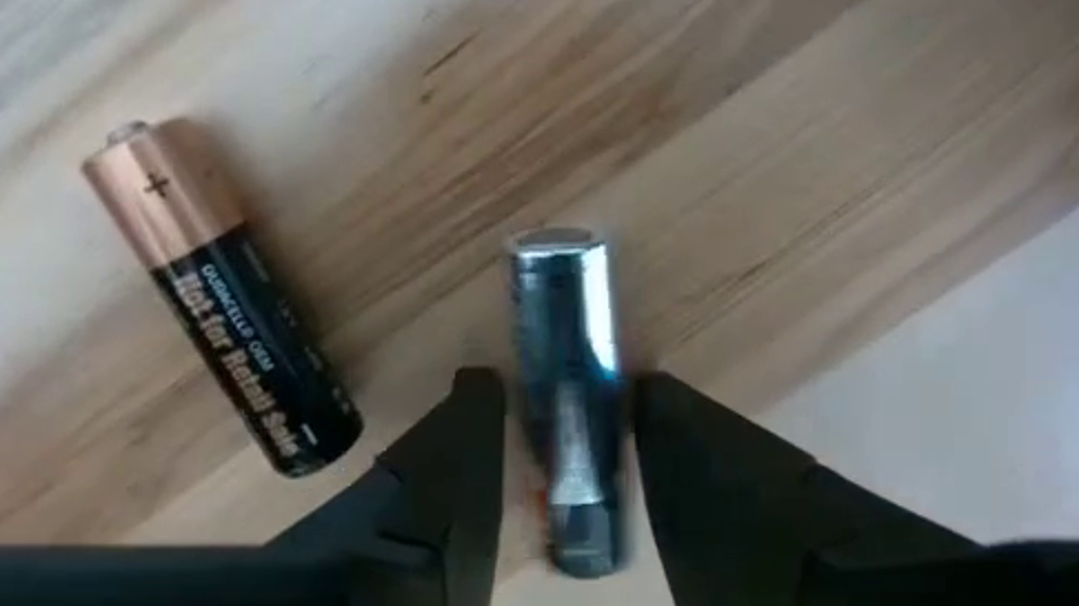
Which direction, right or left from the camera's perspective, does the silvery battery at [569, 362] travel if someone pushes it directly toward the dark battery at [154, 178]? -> Left
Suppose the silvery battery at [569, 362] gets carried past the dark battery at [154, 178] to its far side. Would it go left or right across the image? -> Left
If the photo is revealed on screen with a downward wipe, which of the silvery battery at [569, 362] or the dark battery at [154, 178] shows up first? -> The dark battery
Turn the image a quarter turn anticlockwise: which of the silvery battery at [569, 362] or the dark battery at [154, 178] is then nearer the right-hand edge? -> The silvery battery
